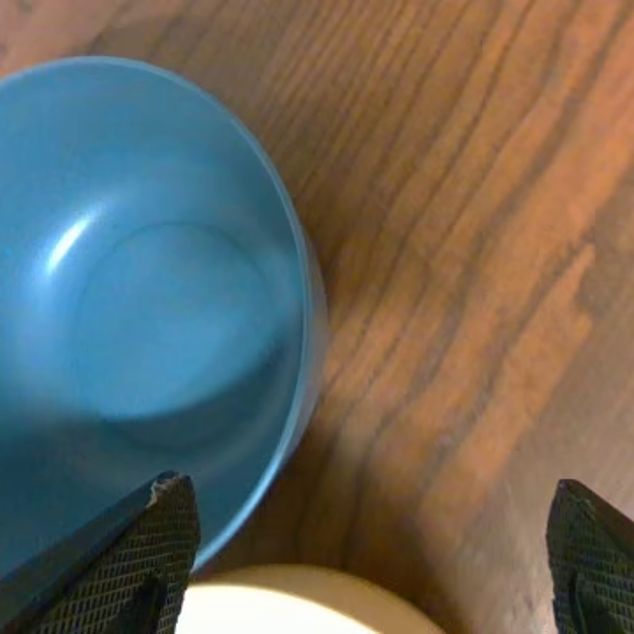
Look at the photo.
Q1. if the hand moves 30 centimeters straight ahead, does it still fall short of the blue bowl at x=85, y=319
[A] No [B] Yes
A1. [A]

Q2. How far laterally do the gripper fingers have to travel to be aligned with the blue bowl at x=85, y=319?
[A] 12.2 centimeters right [B] 12.2 centimeters left
A2. [B]

